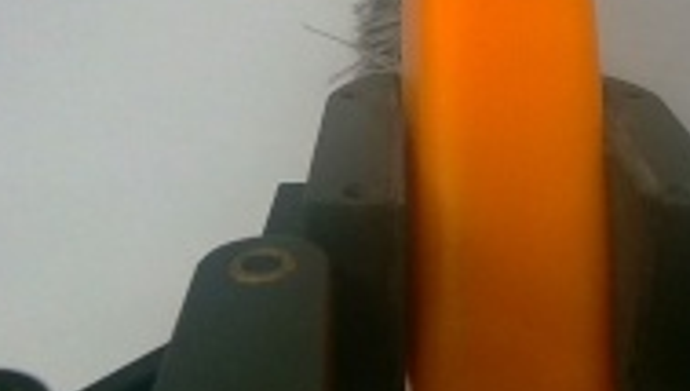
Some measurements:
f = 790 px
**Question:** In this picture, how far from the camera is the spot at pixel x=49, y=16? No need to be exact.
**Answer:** 21 centimeters

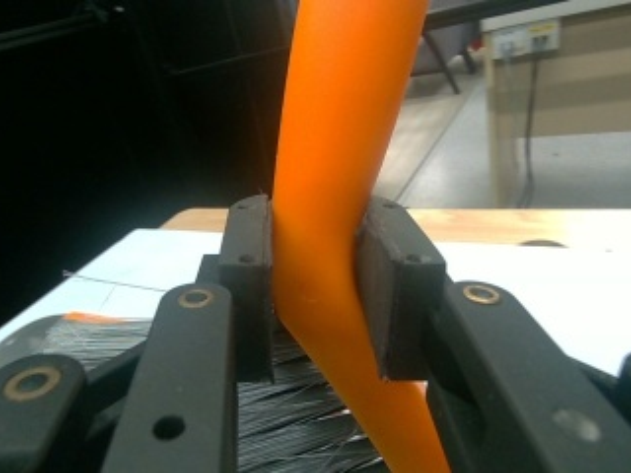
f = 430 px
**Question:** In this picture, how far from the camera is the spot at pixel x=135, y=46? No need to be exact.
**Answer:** 131 centimeters

